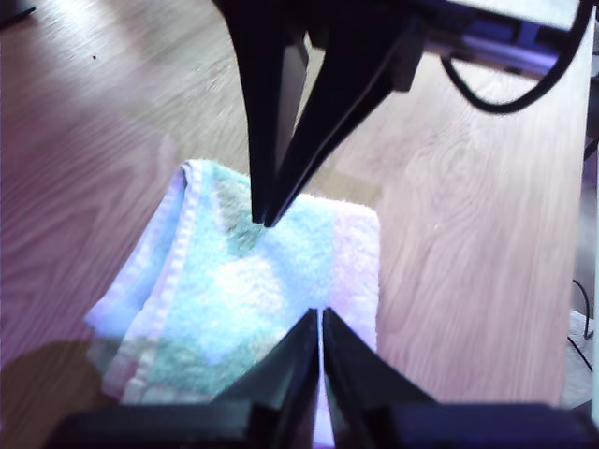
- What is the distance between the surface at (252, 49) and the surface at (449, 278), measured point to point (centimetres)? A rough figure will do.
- Around 18 cm, point to point.
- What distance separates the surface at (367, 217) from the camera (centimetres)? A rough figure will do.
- Around 24 cm.
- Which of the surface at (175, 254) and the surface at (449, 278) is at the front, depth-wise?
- Going with the surface at (175, 254).
